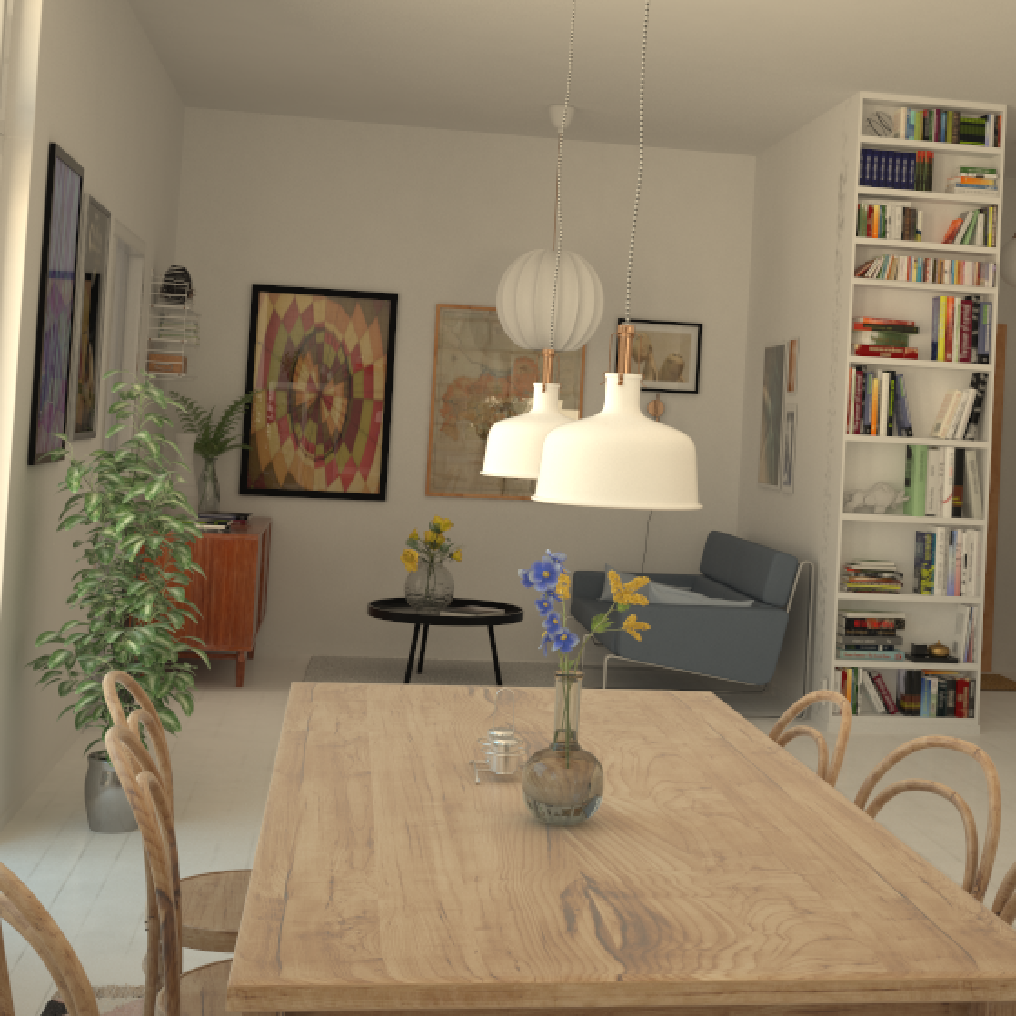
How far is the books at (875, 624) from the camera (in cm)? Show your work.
Endpoints: (838, 624), (905, 625)
Real size ≈ 30.9 cm
Size in pixels = √((905 - 838)² + (625 - 624)²) = 67 px
Focal length ≈ 1610 px
Depth = focal length · real size / size in pixels = 1610 · 30.9 / 67 = 742.5 cm
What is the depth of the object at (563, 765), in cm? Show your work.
Endpoints: (561, 553), (566, 824)
Real size ≈ 38.9 cm
Size in pixels = √((566 - 561)² + (824 - 553)²) = 271 px
Depth = focal length · real size / size in pixels = 1610 · 38.9 / 271 = 231.1 cm
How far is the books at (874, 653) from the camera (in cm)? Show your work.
Endpoints: (835, 651), (906, 655)
Real size ≈ 32.6 cm
Size in pixels = √((906 - 835)² + (655 - 651)²) = 71 px
Depth = focal length · real size / size in pixels = 1610 · 32.6 / 71 = 739.2 cm
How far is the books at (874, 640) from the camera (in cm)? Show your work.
Endpoints: (837, 641), (902, 641)
Real size ≈ 29.9 cm
Size in pixels = 902 - 837 = 65 px
Depth = focal length · real size / size in pixels = 1610 · 29.9 / 65 = 740.6 cm
